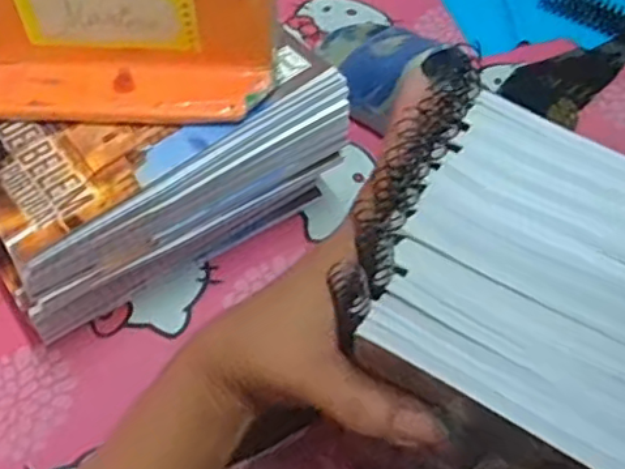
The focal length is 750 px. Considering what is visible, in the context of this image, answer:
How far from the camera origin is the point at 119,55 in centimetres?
40.5

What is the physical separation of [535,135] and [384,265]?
0.091 metres

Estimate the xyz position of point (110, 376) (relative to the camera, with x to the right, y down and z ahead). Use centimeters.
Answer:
(-11.7, 8.0, 44.4)

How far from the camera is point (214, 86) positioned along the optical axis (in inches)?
15.58

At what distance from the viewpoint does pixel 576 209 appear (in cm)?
27.6

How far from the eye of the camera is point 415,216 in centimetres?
27.2

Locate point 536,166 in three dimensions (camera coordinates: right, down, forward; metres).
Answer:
(0.086, -0.027, 0.288)

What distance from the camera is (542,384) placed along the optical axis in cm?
24.0

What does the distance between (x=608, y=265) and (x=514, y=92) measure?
0.343m

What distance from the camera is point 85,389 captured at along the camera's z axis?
0.439 m

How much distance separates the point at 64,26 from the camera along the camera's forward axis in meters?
0.373

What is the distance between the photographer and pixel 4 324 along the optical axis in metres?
0.458

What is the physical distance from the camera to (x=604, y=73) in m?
0.594

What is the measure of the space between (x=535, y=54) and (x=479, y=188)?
0.365 meters

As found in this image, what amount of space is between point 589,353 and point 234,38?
0.816 ft

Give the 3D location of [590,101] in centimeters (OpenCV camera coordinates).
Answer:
(21.6, -10.5, 57.4)

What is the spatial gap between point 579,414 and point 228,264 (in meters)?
0.287

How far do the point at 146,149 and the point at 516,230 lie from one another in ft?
0.666
